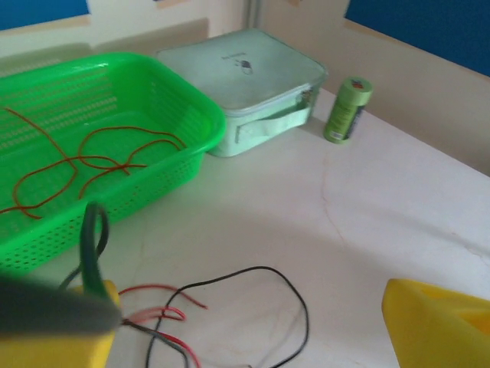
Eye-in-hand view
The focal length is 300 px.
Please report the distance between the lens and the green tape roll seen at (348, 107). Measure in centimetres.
48.5 cm

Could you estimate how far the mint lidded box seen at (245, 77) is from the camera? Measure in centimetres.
49.4 cm

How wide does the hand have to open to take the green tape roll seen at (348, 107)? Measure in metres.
0.048 m

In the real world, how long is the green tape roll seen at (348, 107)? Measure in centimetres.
11.4 cm

